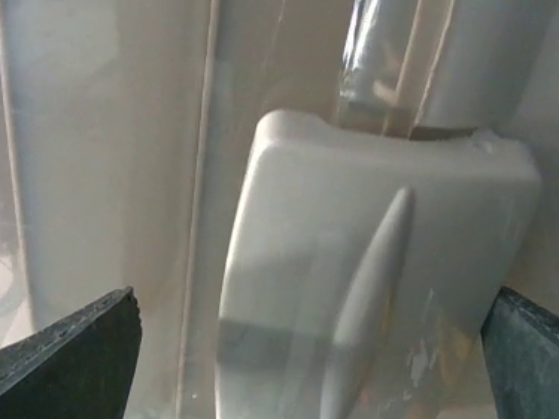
Seen from the camera, of the spot at <97, 234> and the spot at <297, 55> the further one is the spot at <97, 234>.
The spot at <204, 26> appears at a camera distance of 13.2 centimeters.
The distance from the camera to the spot at <522, 231> comes out to 12.3 centimeters.
For the spot at <108, 152> versus the spot at <103, 366>, closer to the camera is the spot at <103, 366>.
As the crow flies, the spot at <108, 152> to the spot at <204, 26> is 3.9 centimeters.
The spot at <486, 266> has a depth from the camera of 12.7 centimeters.
The spot at <486, 266> lies at a distance from the spot at <103, 366> of about 7.7 centimeters.
